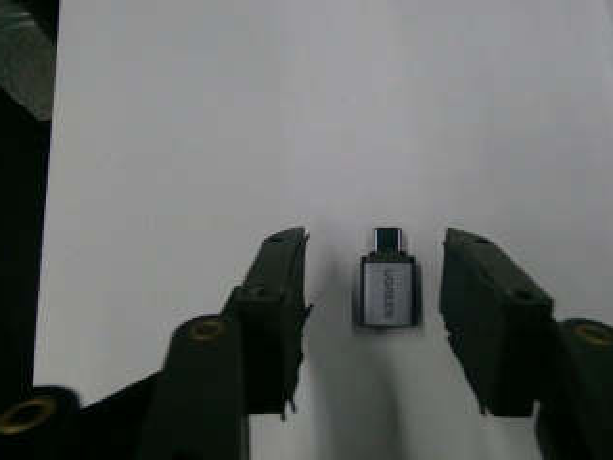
Q1. What's the depth to the small grey USB adapter (meters)?
A1. The z-distance from the camera to the small grey USB adapter is 0.107m.

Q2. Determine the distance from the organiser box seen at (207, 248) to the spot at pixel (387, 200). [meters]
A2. I can't spot any organiser box.

Q3. Depth of the spot at pixel (351, 91) from the viewer (meters)?
A3. From where the picture was taken, the spot at pixel (351, 91) is about 0.130m away.

